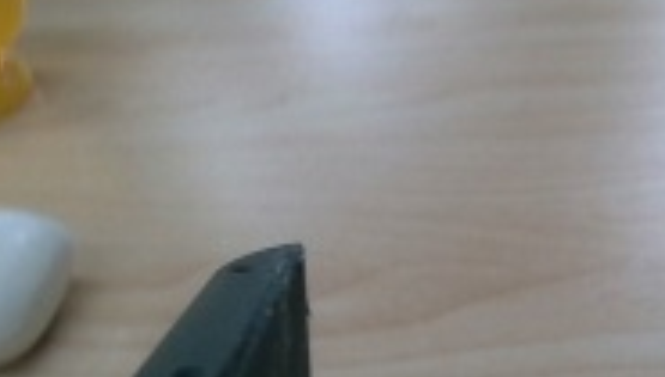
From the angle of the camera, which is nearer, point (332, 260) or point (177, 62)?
point (332, 260)

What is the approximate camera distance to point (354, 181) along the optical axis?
0.845 ft

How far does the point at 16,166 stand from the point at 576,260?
0.739ft

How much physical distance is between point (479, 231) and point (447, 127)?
0.062 metres

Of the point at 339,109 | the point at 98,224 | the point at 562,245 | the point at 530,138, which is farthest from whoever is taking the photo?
the point at 339,109

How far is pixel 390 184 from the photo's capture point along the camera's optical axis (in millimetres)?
250

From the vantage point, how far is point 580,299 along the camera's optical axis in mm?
186

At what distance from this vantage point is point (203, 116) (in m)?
0.323

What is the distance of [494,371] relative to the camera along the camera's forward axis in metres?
0.174

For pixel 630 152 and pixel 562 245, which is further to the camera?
pixel 630 152

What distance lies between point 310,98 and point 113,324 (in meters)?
0.127

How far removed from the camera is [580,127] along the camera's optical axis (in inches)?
9.85

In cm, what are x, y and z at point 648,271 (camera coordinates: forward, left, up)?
(18.8, -8.0, -2.1)

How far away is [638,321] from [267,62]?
222 mm

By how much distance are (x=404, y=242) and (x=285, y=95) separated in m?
0.118

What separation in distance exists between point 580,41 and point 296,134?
0.382ft

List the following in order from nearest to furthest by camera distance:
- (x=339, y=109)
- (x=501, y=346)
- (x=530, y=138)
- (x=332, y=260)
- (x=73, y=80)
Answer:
1. (x=501, y=346)
2. (x=332, y=260)
3. (x=530, y=138)
4. (x=339, y=109)
5. (x=73, y=80)

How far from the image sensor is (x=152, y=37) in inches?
16.42

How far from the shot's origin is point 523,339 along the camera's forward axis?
0.180m

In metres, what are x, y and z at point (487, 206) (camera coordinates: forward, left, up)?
(0.227, -0.046, -0.005)

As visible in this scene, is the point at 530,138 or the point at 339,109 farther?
the point at 339,109

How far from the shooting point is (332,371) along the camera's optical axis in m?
0.188

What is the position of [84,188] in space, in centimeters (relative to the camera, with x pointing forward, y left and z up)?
(29.7, 8.7, -0.1)
